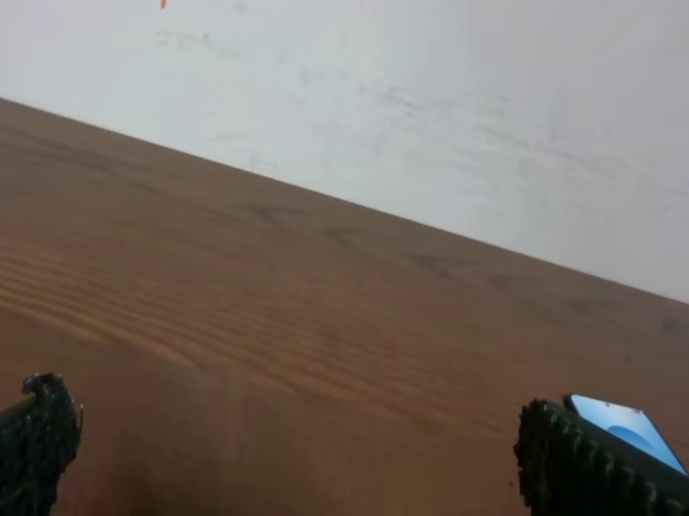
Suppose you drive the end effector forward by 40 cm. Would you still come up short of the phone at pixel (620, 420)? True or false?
False.

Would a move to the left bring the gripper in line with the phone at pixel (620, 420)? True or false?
False.

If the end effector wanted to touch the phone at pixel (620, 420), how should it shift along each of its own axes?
Right: 26.7 cm, down: 21.5 cm, forward: 21.3 cm.

